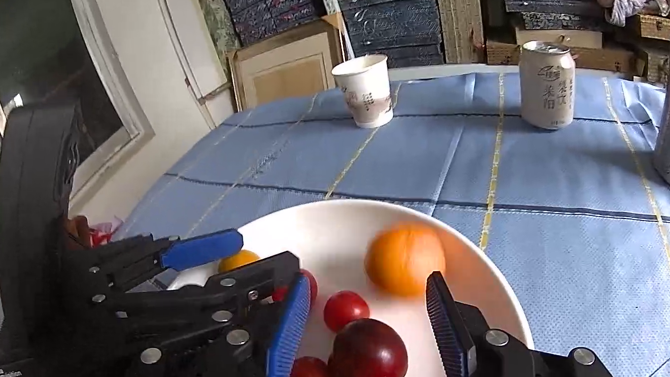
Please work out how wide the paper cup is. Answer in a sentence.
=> From the image, the width of the paper cup is estimated at 5.9 centimetres.
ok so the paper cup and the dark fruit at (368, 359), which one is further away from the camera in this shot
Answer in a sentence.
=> Between the paper cup and the dark fruit at (368, 359), the one lying at greater depth is the paper cup.
